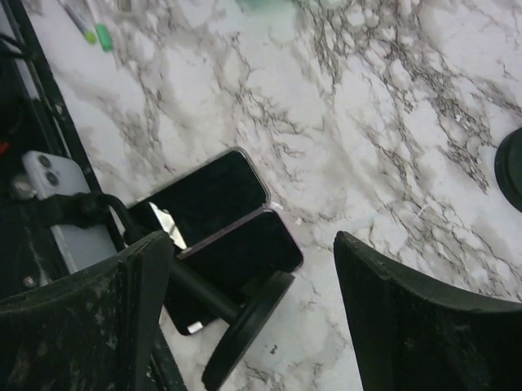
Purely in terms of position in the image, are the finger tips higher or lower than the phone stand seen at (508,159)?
Lower.
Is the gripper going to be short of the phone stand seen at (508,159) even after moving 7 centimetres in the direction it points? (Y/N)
Y.
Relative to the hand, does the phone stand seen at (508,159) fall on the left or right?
right
